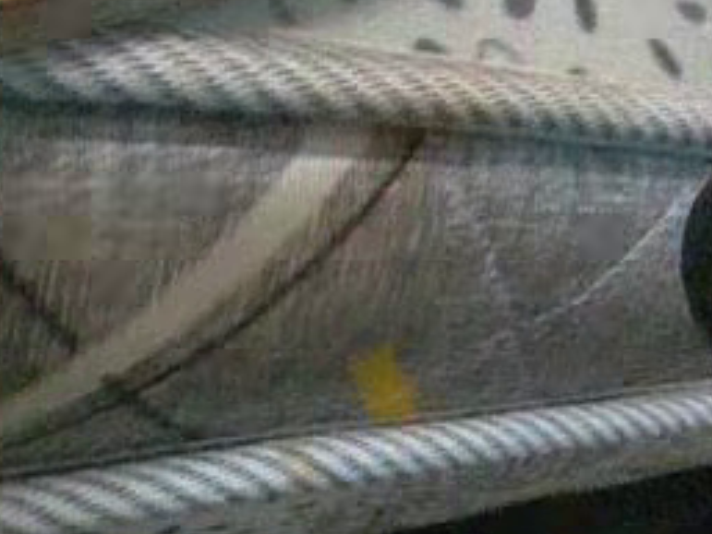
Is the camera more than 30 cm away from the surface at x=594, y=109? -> no
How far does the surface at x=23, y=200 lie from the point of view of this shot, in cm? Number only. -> 10.9
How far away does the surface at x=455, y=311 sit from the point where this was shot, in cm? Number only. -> 15.6
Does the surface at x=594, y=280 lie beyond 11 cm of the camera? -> yes
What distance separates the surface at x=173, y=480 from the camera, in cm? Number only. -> 14.6
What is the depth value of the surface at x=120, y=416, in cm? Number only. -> 13.3
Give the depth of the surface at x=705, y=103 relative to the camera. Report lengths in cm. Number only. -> 17.7
